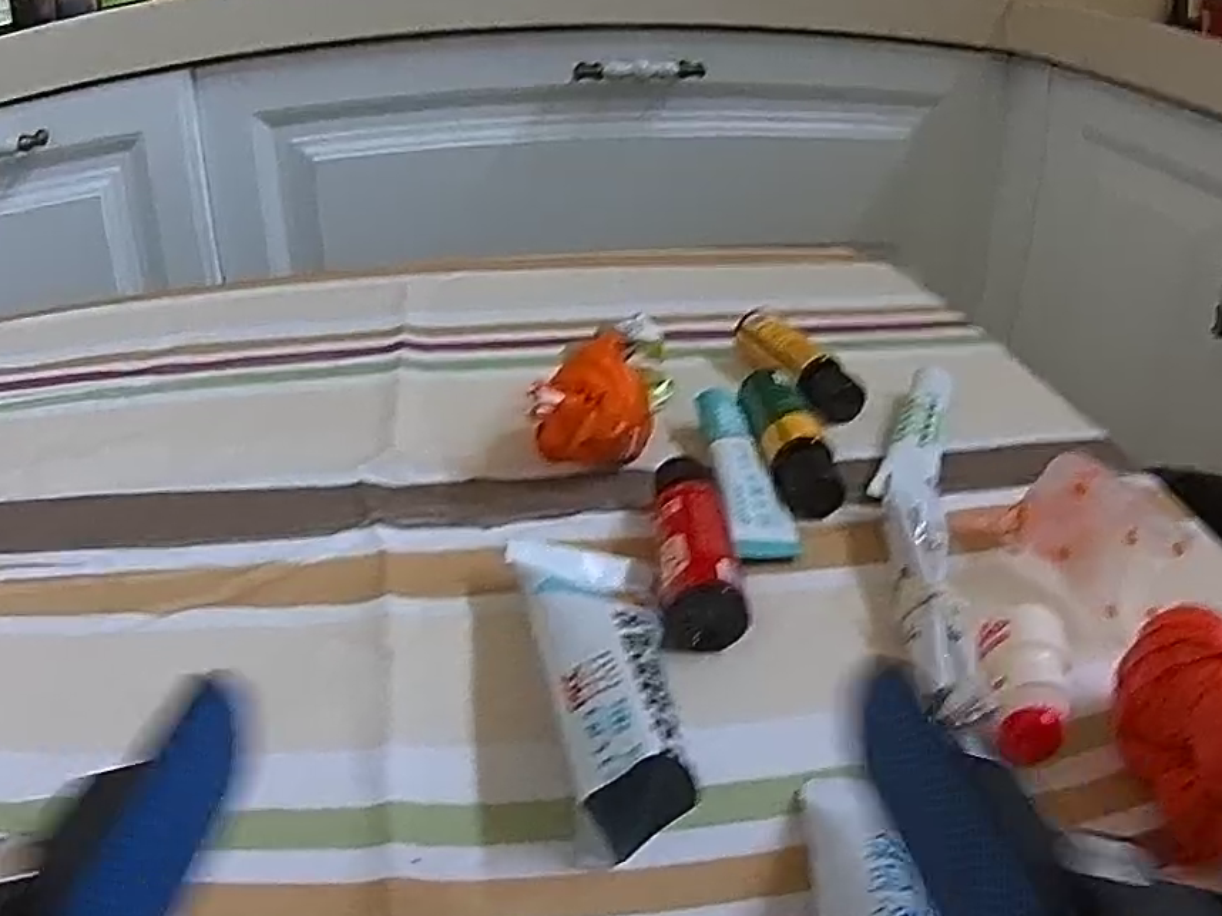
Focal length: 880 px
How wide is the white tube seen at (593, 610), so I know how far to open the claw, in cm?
2.6cm
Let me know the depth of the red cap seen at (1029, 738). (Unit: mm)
181mm
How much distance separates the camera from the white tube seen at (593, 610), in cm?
21.2cm
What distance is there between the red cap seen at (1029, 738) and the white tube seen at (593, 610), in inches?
4.5in
